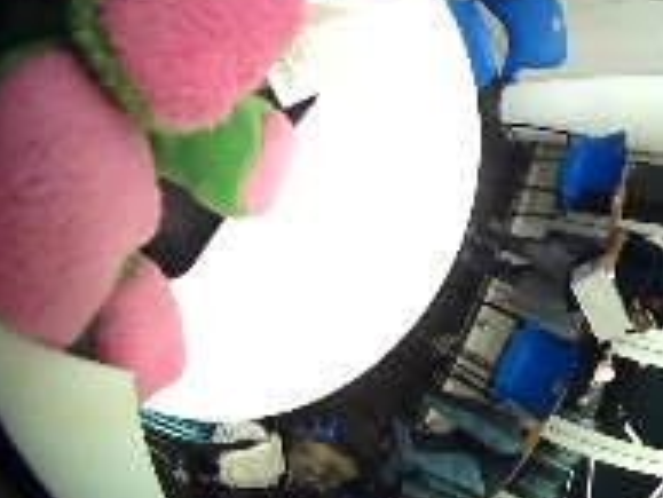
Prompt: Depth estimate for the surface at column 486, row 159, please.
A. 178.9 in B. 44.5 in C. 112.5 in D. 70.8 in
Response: D.

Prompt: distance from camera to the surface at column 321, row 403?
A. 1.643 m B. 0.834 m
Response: A.

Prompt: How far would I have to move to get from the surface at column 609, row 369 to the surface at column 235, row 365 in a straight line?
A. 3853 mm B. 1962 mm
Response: B.

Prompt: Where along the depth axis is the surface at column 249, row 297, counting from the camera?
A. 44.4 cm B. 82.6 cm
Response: A.

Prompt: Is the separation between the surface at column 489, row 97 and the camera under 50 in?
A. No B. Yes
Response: A.

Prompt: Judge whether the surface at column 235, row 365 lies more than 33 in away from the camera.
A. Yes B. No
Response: B.

